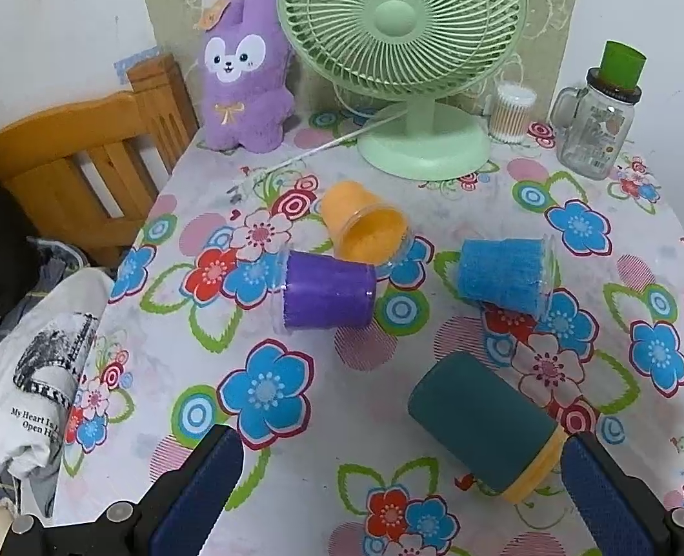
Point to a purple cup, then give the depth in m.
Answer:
[330, 290], 0.313 m

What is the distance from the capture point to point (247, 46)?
1.457 ft

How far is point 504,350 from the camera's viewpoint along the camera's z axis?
32.5cm

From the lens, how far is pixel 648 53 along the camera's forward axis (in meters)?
0.402

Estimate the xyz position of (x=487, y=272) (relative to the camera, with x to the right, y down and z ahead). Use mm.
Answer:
(122, -6, 318)

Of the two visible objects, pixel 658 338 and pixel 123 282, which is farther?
pixel 123 282

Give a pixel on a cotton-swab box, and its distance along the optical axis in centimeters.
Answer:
(512, 113), 47.2 centimeters

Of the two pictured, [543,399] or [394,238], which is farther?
[394,238]

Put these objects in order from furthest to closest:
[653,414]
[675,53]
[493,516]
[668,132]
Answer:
[668,132] > [675,53] > [653,414] > [493,516]

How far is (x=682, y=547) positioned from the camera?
1.61 inches

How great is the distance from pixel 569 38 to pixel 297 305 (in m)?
0.528

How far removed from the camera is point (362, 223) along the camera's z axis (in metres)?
0.396

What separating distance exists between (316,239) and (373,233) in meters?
0.064

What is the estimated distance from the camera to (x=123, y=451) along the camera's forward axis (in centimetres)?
30.5

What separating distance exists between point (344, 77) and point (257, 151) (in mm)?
209

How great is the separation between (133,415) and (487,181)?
1.554 ft

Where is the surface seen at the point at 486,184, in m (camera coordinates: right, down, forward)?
(0.174, -0.119, 0.458)

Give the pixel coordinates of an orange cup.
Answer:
(365, 223)

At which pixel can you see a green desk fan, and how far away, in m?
(406,34), 0.290 m

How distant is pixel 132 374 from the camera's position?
351 mm

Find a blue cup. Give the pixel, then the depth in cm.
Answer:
(506, 274), 30.9 cm

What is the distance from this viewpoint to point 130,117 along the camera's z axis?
0.561 metres

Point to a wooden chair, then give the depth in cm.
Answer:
(73, 170), 67.1 cm
